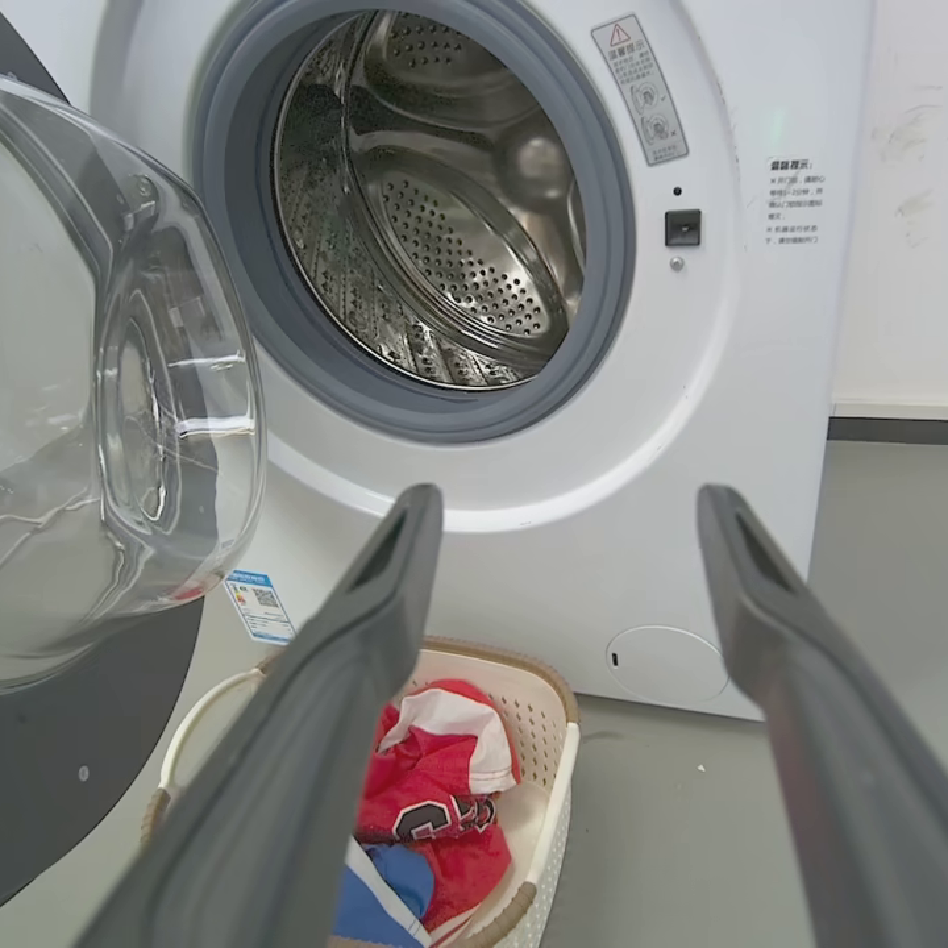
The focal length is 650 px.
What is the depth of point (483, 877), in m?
0.517
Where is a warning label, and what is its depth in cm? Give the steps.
Pixel: (793, 179)
Edge pixels: (794, 243), (797, 158)
Span in pixels = sqrt((797 - 794)^2 + (243 - 158)^2) = 85 px
Physical span ≈ 4.5 cm
Distance = focal length * physical span / span in pixels = 650 * 4.5 / 85 = 34.4 cm
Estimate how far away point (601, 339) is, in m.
0.461
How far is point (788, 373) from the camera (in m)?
0.419
